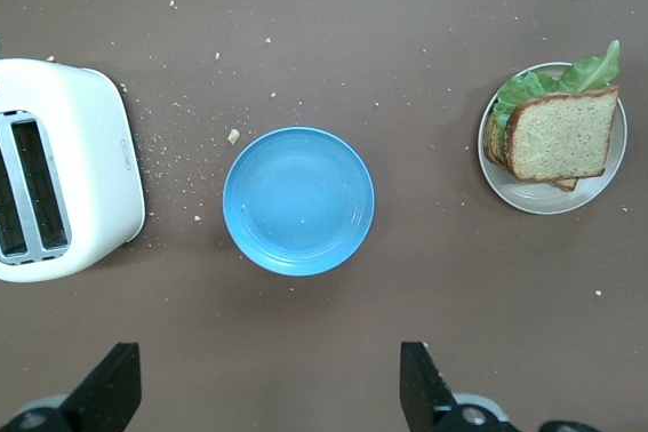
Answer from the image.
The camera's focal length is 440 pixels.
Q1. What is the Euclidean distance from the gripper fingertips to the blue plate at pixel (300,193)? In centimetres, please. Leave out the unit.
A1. 43

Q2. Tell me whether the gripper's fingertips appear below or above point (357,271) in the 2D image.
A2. below

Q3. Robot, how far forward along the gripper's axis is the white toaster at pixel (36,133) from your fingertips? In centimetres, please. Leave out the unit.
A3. 28

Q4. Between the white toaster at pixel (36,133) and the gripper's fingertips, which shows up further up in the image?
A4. the white toaster at pixel (36,133)

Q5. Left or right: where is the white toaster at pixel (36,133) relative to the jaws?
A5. left

